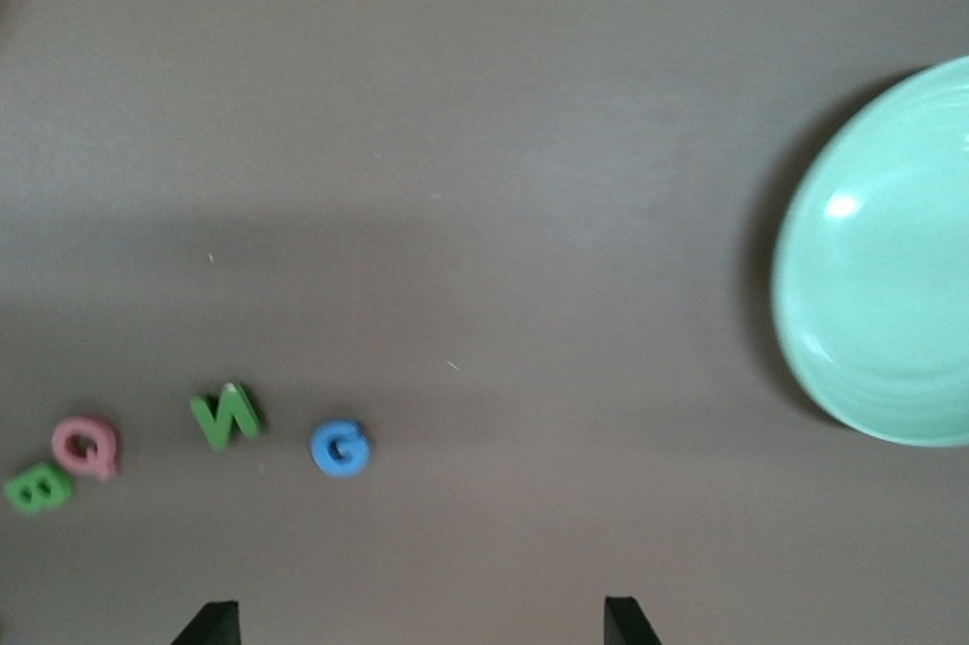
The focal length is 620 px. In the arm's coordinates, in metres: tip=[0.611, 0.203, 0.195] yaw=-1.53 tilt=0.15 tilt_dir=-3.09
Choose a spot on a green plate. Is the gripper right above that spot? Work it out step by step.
Green plate: pixel (870, 258)
Spot straight below the gripper: (439, 398)
Error right in the picture: about 0.233 m
Error up in the picture: about 0.078 m
Picture right, in the arm's axes = (cos(yaw), sin(yaw)) = (cos(-1.53), sin(-1.53)) = (0.041, -0.999)
Picture up, in the arm's axes = (-sin(yaw), cos(yaw)) = (0.999, 0.041)
Move = error right * picture right + error up * picture up = 0.233 * (0.041, -0.999) + 0.078 * (0.999, 0.041) = (0.087, -0.230) m
New position = tip + move = (0.611, 0.203) + (0.087, -0.230) = (0.698, -0.027) m
Length of the move = sqrt(0.087^2 + (-0.230)^2) = 0.246 m
Lined up (within 0.02 m)? 0.246 >= 0.02, so no
